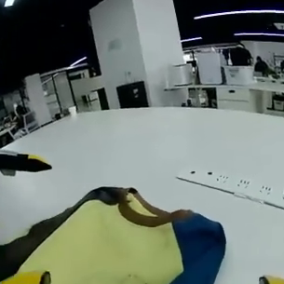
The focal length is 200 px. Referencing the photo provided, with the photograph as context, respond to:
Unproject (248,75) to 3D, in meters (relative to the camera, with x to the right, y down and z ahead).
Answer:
(1.160, -0.808, 1.911)

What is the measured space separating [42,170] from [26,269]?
0.167m

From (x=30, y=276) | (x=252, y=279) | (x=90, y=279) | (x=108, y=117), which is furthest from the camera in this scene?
(x=108, y=117)

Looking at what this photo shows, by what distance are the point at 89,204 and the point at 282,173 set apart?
364 millimetres

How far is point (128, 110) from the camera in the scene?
1224 mm

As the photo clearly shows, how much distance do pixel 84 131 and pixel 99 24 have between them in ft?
9.313

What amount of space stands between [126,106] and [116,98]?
1.576ft

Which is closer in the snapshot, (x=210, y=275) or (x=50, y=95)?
(x=210, y=275)

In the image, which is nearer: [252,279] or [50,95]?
[252,279]

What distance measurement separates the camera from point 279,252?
0.162 m

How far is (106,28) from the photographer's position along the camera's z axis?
282.8 cm

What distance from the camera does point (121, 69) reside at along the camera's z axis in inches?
113.33

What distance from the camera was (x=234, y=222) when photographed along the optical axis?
23.1cm

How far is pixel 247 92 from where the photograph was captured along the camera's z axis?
6.105 ft

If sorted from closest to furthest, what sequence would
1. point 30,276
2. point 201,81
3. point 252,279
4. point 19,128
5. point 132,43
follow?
point 30,276 → point 252,279 → point 201,81 → point 132,43 → point 19,128

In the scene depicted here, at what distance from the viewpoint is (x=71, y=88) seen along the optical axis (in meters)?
5.835

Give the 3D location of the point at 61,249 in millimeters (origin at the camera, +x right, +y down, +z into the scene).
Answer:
(-111, 138, 220)

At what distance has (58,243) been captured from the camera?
0.749ft

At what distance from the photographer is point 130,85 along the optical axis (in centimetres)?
259.4

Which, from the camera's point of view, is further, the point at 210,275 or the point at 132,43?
the point at 132,43

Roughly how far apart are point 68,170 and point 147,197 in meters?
0.285

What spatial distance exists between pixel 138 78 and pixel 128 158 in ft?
7.982

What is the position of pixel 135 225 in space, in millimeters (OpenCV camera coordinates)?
(-9, 112, 249)
